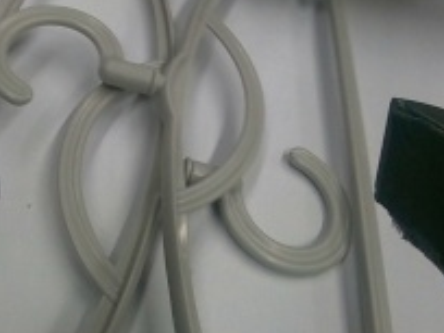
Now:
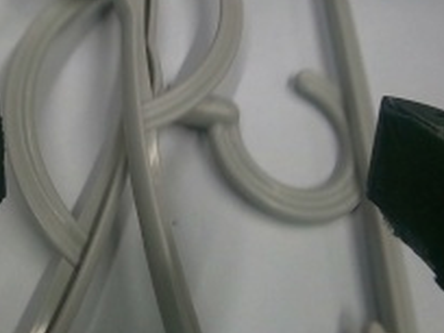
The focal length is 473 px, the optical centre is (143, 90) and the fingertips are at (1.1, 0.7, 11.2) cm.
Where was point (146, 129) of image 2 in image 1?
[179, 210]
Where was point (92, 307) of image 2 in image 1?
out of view
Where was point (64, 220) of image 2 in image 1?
[105, 265]
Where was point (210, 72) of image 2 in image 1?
[235, 166]
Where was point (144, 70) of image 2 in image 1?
[181, 164]
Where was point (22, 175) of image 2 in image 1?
[74, 230]
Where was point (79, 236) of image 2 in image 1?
[116, 279]
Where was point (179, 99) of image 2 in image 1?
[208, 188]
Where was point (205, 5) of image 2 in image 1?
[231, 107]
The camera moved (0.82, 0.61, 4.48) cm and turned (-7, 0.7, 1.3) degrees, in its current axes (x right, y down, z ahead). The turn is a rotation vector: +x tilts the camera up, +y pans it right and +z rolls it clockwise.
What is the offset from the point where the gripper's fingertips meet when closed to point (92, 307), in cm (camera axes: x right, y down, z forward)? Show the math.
Same point in image 1: out of view, so can't triangulate
Estimated depth ~ 13.7 cm
Right of the camera = (x - centre x) * depth / focal length = (92 - 143) * 13.7 / 473 = -1.5 cm
Down from the camera = (y - centre y) * depth / focal length = (307 - 90) * 13.7 / 473 = 6.3 cm
From the fingertips = (right, down, depth) - fingertips = (-1.5, 6.3, 13.7) - (1.1, 0.7, 11.2) = (-2.6, 5.6, 2.5) cm
Between the fingers? no
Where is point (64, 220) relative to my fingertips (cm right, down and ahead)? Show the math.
Same point in image 1: (105, 265)
Lens distortion: small
Corrected for the turn = (105, 265) rotated by (7, -0.7, -1.3) degrees = (104, 203)
Shift in x = 104 - 64 = 40 px
Pixels from centre = 104 - 143 = -39 px
Depth = (focal length * move right - pixels from centre * move ahead) / shift = (473 * 0.82 - (-39) * 4.48) / 40 = (387.86 - (-174.72)) / 40 = 562.58 / 40 = 14.1 cm
Right of the camera = (x - centre x) * depth / focal length = (64 - 143) * 14.1 / 473 = -2.4 cm
Down from the camera = (y - centre y) * depth / focal length = (220 - 90) * 14.1 / 473 = 3.9 cm
From the fingertips = (right, down, depth) - fingertips = (-2.4, 3.9, 14.1) - (1.1, 0.7, 11.2) = (-3.5, 3.2, 2.9) cm
Between the fingers? no
